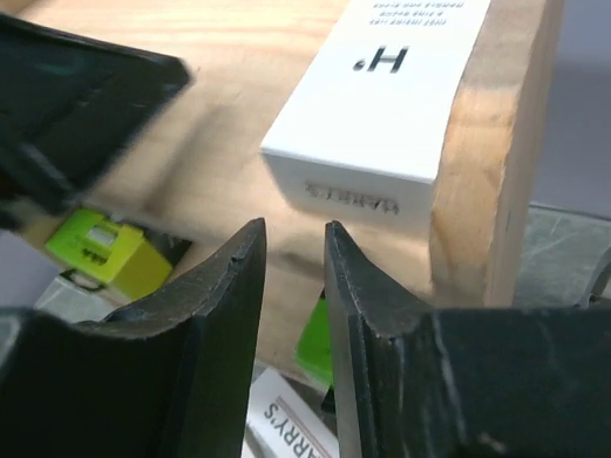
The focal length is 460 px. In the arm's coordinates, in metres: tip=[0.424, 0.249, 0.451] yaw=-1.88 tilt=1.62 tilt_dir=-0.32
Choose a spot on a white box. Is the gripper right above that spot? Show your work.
White box: at (351, 148)
Spot straight below the gripper: (301, 247)
Offset right in the image: about 0.024 m
Offset up in the image: about 0.009 m
Image right, in the arm's axes = (cos(yaw), sin(yaw)) = (cos(-1.88), sin(-1.88)) = (-0.304, -0.953)
Image up, in the arm's axes = (-sin(yaw), cos(yaw)) = (0.953, -0.304)
Move = offset right * image right + offset up * image up = 0.024 * (-0.304, -0.953) + 0.009 * (0.953, -0.304) = (0.001, -0.026) m
New position = tip + move = (0.424, 0.249) + (0.001, -0.026) = (0.425, 0.223) m
Length of the move = sqrt(0.001^2 + (-0.026)^2) = 0.026 m
Lined up (within 0.02 m)? 0.026 >= 0.02, so no
